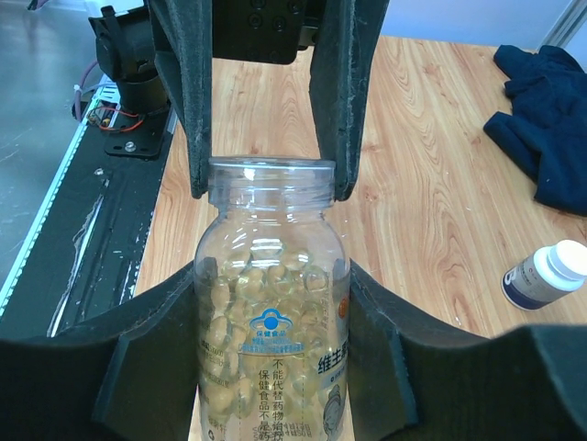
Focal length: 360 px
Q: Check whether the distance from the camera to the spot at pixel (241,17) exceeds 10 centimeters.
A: Yes
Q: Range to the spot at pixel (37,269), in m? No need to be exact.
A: It's roughly 0.37 meters from the lens.
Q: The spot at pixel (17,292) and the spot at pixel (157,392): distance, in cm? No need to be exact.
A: Looks like 37 centimeters.
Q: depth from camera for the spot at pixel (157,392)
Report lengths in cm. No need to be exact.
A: The camera is 8 centimeters from the spot at pixel (157,392).
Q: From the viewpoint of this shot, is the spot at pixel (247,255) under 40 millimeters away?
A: No
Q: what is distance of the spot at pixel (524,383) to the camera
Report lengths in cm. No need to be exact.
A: Its depth is about 4 centimeters.
